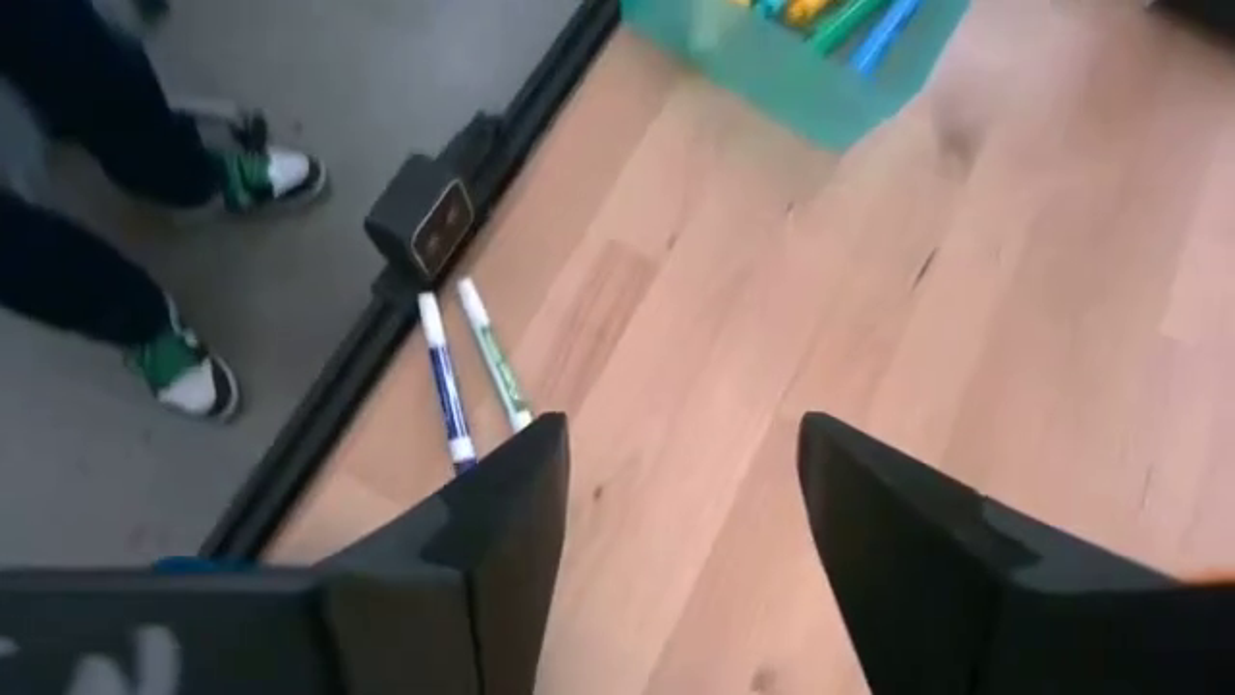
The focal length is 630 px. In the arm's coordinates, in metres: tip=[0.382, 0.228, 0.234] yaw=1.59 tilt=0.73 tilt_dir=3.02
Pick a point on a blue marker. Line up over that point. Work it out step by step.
Blue marker: at (460, 446)
Going straight down, the gripper lands at: (584, 543)
Offset right in the picture ≈ -0.064 m
Offset up in the picture ≈ 0.044 m
Picture right, in the arm's axes = (cos(yaw), sin(yaw)) = (cos(1.59), sin(1.59)) = (-0.019, 1.000)
Picture up, in the arm's axes = (-sin(yaw), cos(yaw)) = (-1.000, -0.019)
Move = offset right * picture right + offset up * picture up = -0.064 * (-0.019, 1.000) + 0.044 * (-1.000, -0.019) = (-0.043, -0.065) m
New position = tip + move = (0.382, 0.228) + (-0.043, -0.065) = (0.339, 0.163) m
Length of the move = sqrt((-0.043)^2 + (-0.065)^2) = 0.078 m
Lined up already (within 0.02 m)? 0.078 >= 0.02, so no
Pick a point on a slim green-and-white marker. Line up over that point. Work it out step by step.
Slim green-and-white marker: at (473, 307)
Going straight down, the gripper lands at: (584, 543)
Offset right in the picture ≈ -0.063 m
Offset up in the picture ≈ 0.117 m
Picture right, in the arm's axes = (cos(yaw), sin(yaw)) = (cos(1.59), sin(1.59)) = (-0.019, 1.000)
Picture up, in the arm's axes = (-sin(yaw), cos(yaw)) = (-1.000, -0.019)
Move = offset right * picture right + offset up * picture up = -0.063 * (-0.019, 1.000) + 0.117 * (-1.000, -0.019) = (-0.116, -0.065) m
New position = tip + move = (0.382, 0.228) + (-0.116, -0.065) = (0.266, 0.163) m
Length of the move = sqrt((-0.116)^2 + (-0.065)^2) = 0.133 m
Lined up already (within 0.02 m)? 0.133 >= 0.02, so no
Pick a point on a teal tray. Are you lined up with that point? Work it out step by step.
Teal tray: at (753, 55)
Going straight down, the gripper lands at: (584, 543)
Offset right in the picture ≈ 0.084 m
Offset up in the picture ≈ 0.260 m
Picture right, in the arm's axes = (cos(yaw), sin(yaw)) = (cos(1.59), sin(1.59)) = (-0.019, 1.000)
Picture up, in the arm's axes = (-sin(yaw), cos(yaw)) = (-1.000, -0.019)
Move = offset right * picture right + offset up * picture up = 0.084 * (-0.019, 1.000) + 0.260 * (-1.000, -0.019) = (-0.262, 0.079) m
New position = tip + move = (0.382, 0.228) + (-0.262, 0.079) = (0.120, 0.307) m
Length of the move = sqrt((-0.262)^2 + 0.079^2) = 0.274 m
Lined up (within 0.02 m)? 0.274 >= 0.02, so no
